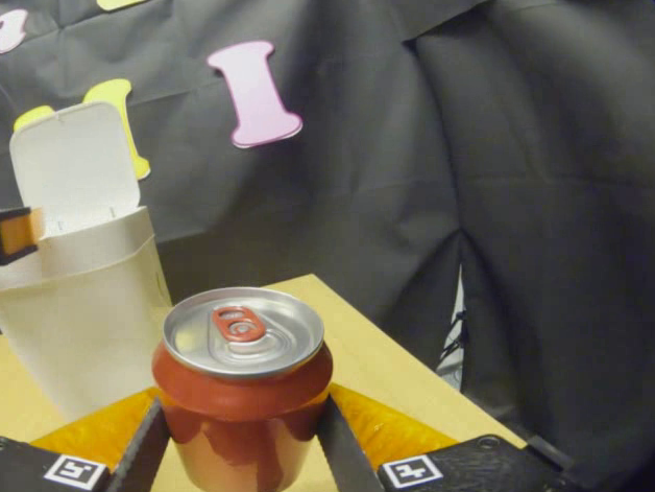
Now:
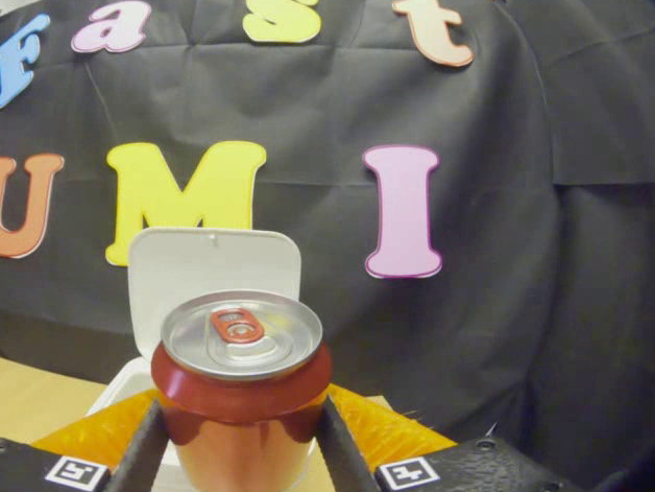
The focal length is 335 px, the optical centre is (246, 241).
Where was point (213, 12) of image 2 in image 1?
[73, 0]
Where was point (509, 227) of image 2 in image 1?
[368, 85]
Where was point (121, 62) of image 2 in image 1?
[11, 57]
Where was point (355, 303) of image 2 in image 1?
[235, 177]
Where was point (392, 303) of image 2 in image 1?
[276, 171]
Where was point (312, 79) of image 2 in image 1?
[159, 22]
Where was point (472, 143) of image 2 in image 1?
[306, 28]
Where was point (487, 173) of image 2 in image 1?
[329, 48]
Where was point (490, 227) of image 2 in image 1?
[348, 89]
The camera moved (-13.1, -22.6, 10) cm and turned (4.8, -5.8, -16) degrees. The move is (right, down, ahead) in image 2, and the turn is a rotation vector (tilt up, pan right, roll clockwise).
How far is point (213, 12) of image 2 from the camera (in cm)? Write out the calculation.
In image 1: (73, 0)
Lens distortion: too large to triangulate
Depth by eye ~ 65.6 cm
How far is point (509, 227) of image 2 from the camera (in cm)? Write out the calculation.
In image 1: (368, 85)
Lens distortion: too large to triangulate
Depth by eye ~ 58.0 cm
